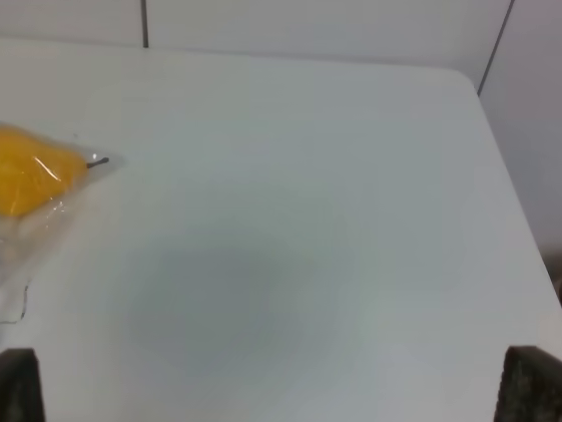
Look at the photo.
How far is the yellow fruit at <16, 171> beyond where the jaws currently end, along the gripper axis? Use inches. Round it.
Still 15 in.

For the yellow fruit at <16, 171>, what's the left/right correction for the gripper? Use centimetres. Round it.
That's 18 cm left.

